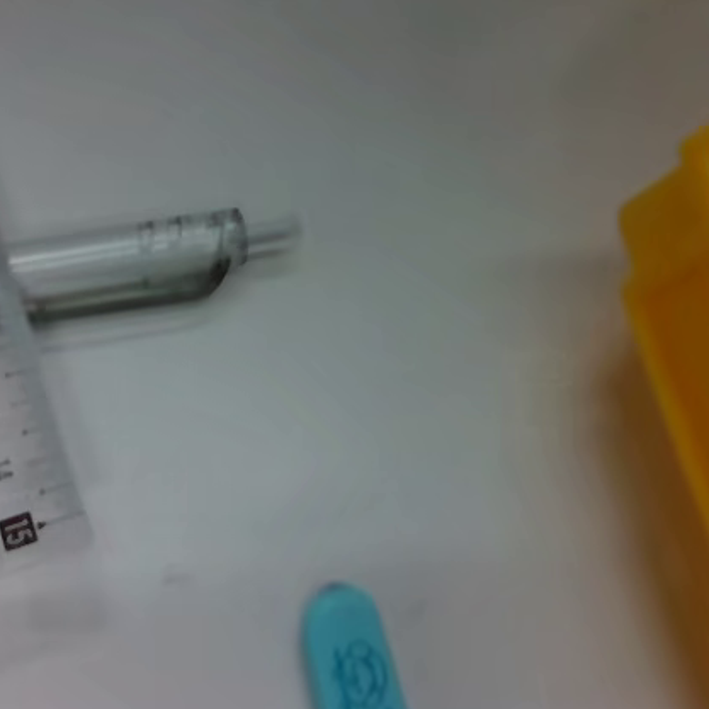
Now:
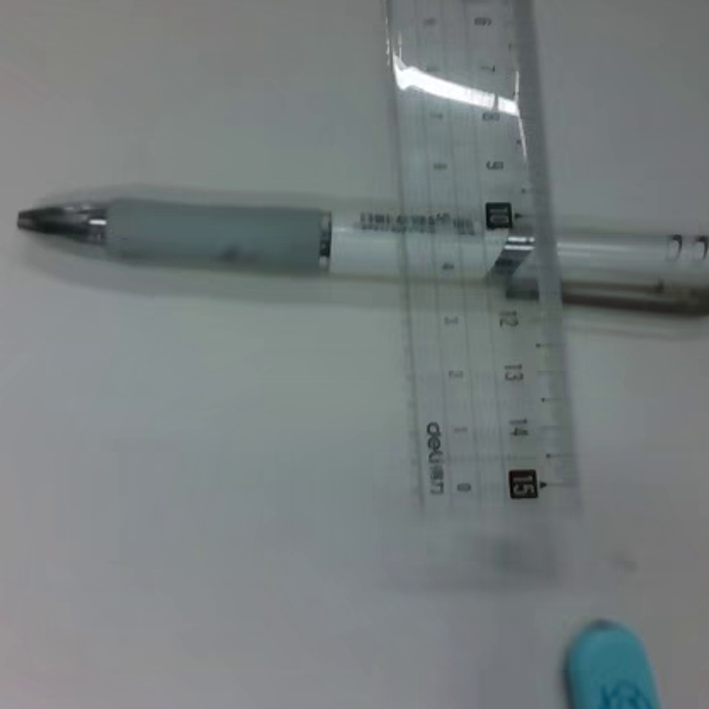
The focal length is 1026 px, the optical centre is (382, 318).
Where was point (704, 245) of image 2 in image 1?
[178, 227]
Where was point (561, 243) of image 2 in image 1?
[15, 259]
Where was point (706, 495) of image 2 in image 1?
[248, 480]
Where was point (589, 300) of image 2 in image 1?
[71, 312]
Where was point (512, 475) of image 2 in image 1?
[3, 524]
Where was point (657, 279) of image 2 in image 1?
[139, 273]
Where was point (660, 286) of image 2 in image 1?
[145, 279]
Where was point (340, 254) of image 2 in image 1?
out of view
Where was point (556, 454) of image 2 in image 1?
[52, 487]
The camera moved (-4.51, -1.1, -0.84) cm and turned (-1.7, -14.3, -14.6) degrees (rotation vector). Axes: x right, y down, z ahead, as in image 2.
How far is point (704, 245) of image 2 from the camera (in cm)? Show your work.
Match in image 1: (178, 227)
Lens distortion: small
With the camera's turn undone = (178, 227) rotated by (1.7, 14.3, 14.6) degrees = (467, 182)
Shift in x = 467 − 704 = -237 px
Pixels from centre = 467 − 382 = 85 px
Depth = (focal length × move right − pixels from centre × move ahead) ÷ shift = (1026 × (-4.51) − 85 × (-0.84)) ÷ (-237) = (-4627.26 − (-71.4)) ÷ (-237) = -4555.86 ÷ (-237) = 19.2 cm
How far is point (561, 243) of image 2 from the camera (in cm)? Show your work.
Match in image 1: (15, 259)
Lens distortion: small
With the camera's turn undone = (15, 259) rotated by (1.7, 14.3, 14.6) degrees = (311, 178)
Shift in x = 311 − 561 = -250 px
Pixels from centre = 311 − 382 = -71 px
Depth = (focal length × move right − pixels from centre × move ahead) ÷ shift = (1026 × (-4.51) − (-71) × (-0.84)) ÷ (-250) = (-4627.26 − 59.64) ÷ (-250) = -4686.9 ÷ (-250) = 18.7 cm
